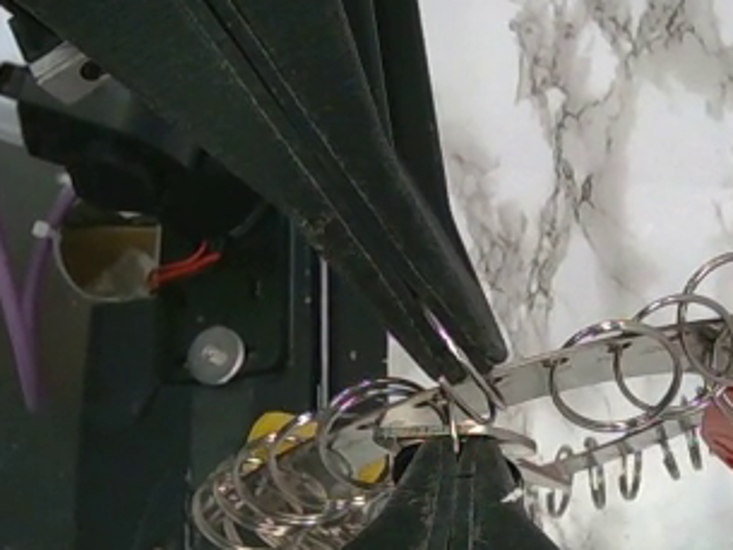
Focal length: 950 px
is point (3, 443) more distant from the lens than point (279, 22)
Yes
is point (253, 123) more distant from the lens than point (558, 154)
No
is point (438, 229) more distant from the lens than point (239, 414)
No
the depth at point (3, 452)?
Roughly 509 mm
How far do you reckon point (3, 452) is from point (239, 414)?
Roughly 134 mm
